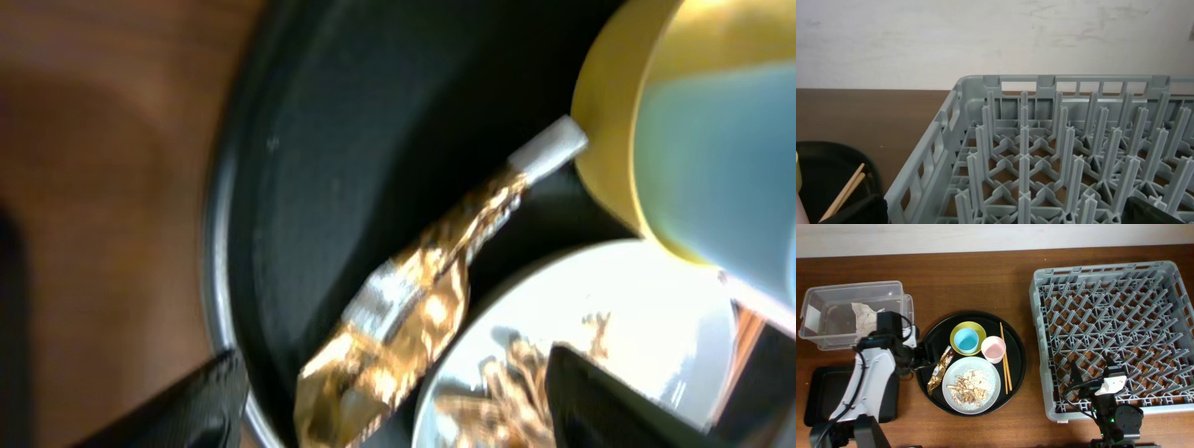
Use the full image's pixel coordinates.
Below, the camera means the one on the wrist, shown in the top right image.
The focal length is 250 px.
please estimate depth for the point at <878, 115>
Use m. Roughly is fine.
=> About 0.55 meters
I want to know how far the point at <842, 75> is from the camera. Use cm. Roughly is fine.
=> About 67 centimeters
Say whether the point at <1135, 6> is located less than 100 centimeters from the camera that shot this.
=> Yes
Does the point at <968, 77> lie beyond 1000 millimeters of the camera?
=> No
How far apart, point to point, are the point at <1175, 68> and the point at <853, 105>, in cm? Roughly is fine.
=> About 77 centimeters
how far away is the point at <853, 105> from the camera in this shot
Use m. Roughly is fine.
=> About 0.60 meters
